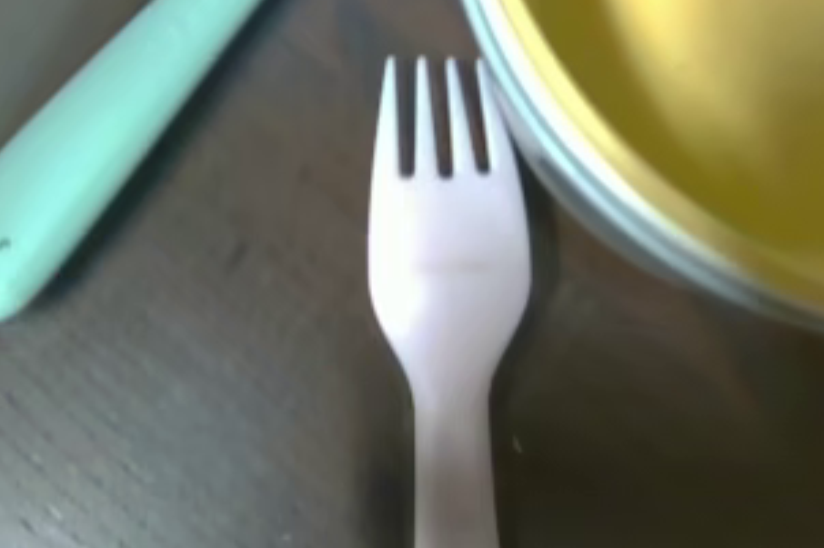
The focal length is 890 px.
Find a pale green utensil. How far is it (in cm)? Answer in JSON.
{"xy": [15, 224], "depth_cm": 14.9}
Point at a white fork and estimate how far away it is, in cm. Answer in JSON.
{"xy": [446, 222], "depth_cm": 14.2}
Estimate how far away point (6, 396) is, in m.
0.16
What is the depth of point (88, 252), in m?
0.16
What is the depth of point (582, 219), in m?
0.15
